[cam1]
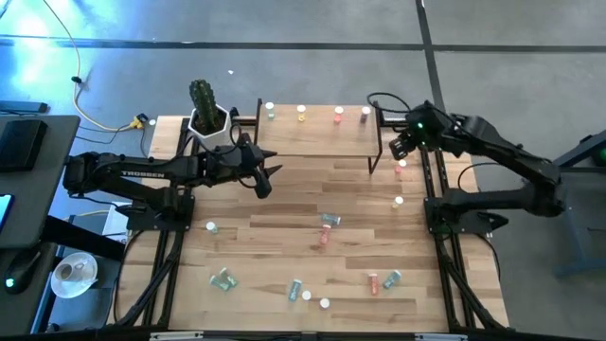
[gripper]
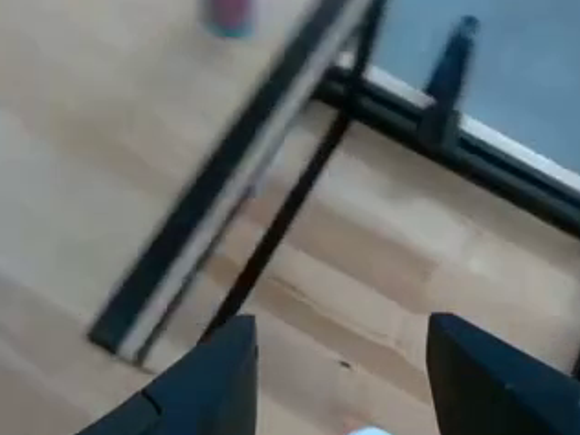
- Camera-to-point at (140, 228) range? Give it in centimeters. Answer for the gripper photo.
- about 21.4 centimeters
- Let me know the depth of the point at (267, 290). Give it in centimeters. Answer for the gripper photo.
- about 35.8 centimeters
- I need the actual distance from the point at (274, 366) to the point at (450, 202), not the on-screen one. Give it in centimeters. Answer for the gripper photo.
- about 15.4 centimeters
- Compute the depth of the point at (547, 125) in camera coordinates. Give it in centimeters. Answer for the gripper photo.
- about 134.9 centimeters
